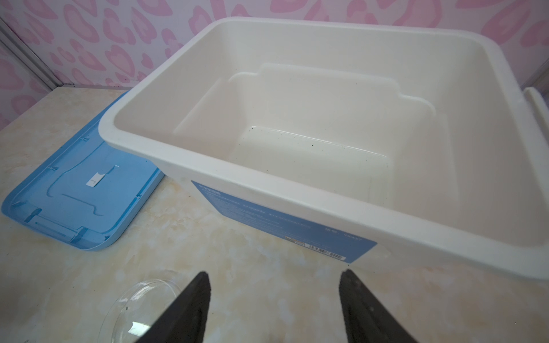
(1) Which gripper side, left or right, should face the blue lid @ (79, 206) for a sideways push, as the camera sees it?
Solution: left
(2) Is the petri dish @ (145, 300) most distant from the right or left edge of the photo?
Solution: right
